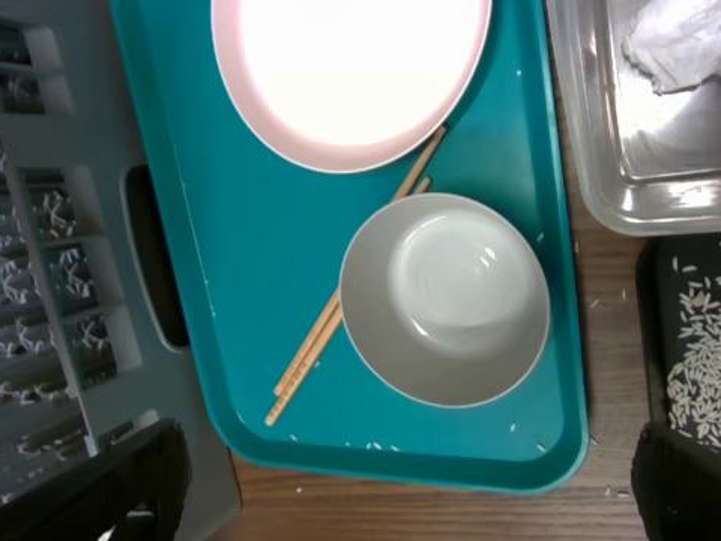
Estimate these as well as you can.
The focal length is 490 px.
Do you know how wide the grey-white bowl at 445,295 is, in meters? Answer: 0.121 m
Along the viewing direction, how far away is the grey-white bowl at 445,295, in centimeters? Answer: 30.8 cm
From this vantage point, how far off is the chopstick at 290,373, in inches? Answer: 14.8 in
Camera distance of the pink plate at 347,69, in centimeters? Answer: 30.6 cm
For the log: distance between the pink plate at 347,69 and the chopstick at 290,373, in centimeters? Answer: 22.4 cm
